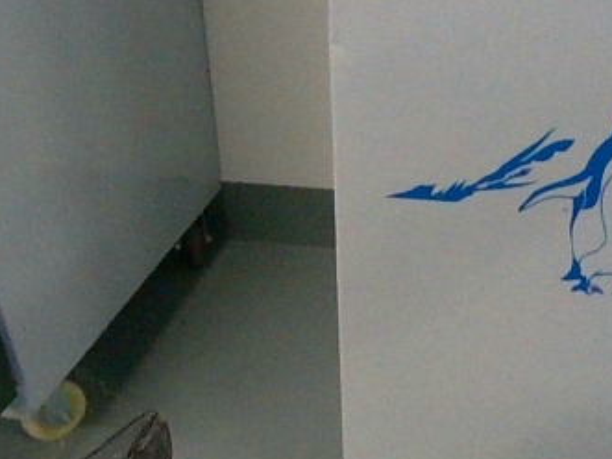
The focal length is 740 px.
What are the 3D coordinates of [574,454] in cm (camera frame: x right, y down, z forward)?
(17.9, 15.0, 46.6)

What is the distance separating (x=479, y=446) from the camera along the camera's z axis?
0.494 meters

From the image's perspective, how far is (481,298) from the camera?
1.433 ft

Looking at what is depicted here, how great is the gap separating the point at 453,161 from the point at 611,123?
0.283 feet

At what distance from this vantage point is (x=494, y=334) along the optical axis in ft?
1.453

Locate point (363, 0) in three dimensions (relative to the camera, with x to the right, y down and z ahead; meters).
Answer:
(0.031, -0.118, 0.393)

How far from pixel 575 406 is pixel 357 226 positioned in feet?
0.590

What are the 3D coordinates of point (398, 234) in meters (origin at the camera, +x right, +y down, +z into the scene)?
(0.055, 0.003, 0.438)

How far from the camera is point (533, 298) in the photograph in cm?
42.5

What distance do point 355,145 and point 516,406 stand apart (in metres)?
0.199

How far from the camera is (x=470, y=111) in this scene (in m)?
0.398

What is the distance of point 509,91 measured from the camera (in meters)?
0.386

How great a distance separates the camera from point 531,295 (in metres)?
0.425

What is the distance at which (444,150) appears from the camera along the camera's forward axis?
0.412 meters

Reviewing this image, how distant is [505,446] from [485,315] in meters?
0.110

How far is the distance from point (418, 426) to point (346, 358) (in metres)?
0.073

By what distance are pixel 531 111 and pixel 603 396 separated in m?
0.188

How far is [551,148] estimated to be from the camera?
383mm
